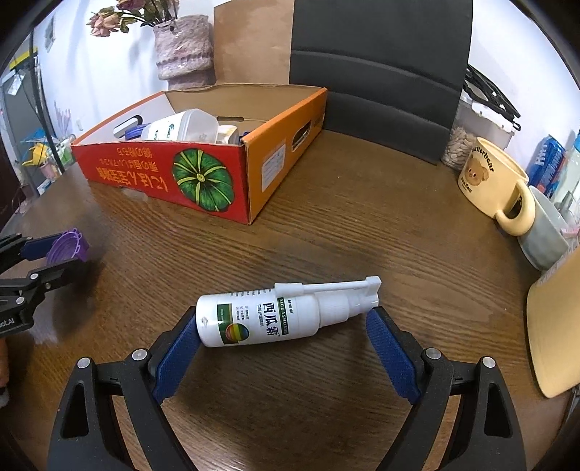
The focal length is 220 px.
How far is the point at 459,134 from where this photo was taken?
0.22 meters

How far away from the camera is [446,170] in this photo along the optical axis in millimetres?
256

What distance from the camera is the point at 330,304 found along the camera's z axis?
106mm

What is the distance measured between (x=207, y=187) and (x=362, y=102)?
9.83 inches

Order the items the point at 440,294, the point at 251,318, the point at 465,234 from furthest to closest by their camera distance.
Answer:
the point at 465,234 > the point at 440,294 > the point at 251,318

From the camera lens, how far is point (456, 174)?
25.2 cm

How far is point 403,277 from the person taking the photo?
0.469 feet

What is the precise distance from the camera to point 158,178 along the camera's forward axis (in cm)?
16.3

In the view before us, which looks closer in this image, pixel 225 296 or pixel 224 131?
pixel 225 296

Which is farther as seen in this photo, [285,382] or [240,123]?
[240,123]

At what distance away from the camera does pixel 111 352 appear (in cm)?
9.9

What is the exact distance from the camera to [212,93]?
11.71 inches

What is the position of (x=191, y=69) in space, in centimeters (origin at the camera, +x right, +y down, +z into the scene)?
(-19.2, -35.5, 31.1)

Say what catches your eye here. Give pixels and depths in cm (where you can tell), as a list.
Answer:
- white spray bottle (261,315): 9.9 cm
- bear mug (489,178)

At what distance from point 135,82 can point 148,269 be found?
784 millimetres

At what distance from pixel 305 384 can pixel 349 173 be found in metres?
0.20

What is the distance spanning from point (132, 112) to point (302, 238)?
14.78 inches

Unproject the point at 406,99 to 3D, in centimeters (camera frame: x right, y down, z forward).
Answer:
(16.0, -19.7, 22.0)
